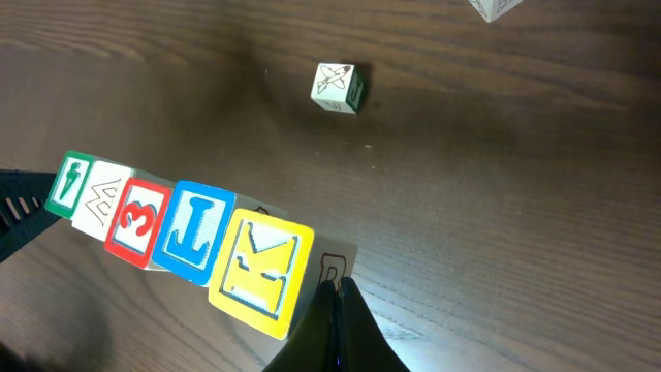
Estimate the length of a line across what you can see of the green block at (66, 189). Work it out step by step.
Real span ≈ 2.9 cm
Opposite edges: (57, 214), (81, 153)
Apparent span = √((81 − 57)² + (214 − 153)²) = 66 px
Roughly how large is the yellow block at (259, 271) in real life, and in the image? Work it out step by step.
Real span ≈ 2.7 cm
Opposite edges: (244, 322), (275, 218)
Apparent span = √((275 − 244)² + (322 − 218)²) = 109 px
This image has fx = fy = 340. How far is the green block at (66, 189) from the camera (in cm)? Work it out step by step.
Depth = focal length × real span ÷ apparent span = 340 × 2.9 ÷ 66 = 14.9 cm
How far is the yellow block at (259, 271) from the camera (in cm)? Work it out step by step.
Depth = focal length × real span ÷ apparent span = 340 × 2.7 ÷ 109 = 8.4 cm
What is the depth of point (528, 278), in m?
0.215
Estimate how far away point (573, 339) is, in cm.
20.2
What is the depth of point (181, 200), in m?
0.110
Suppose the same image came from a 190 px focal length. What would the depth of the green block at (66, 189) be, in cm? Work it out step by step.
Depth = focal length × real span ÷ apparent span = 190 × 2.9 ÷ 66 = 8.3 cm
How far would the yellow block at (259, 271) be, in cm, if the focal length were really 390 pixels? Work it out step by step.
Depth = focal length × real span ÷ apparent span = 390 × 2.7 ÷ 109 = 9.7 cm
